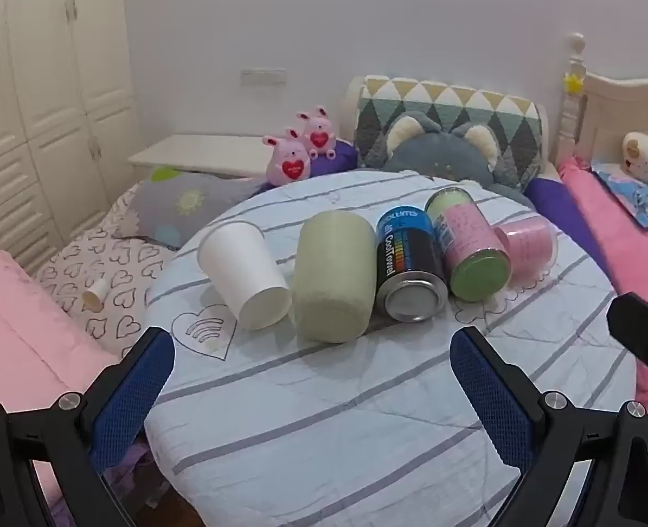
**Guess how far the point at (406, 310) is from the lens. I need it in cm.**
28.8 centimetres

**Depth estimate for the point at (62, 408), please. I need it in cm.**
5.8 centimetres

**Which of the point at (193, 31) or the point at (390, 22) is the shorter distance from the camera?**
the point at (390, 22)

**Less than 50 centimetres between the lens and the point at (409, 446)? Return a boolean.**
true

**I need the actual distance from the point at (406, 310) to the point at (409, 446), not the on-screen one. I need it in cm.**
12.1 centimetres

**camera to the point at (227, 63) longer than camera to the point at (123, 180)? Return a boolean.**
false

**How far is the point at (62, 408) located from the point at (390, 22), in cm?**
136.0 centimetres

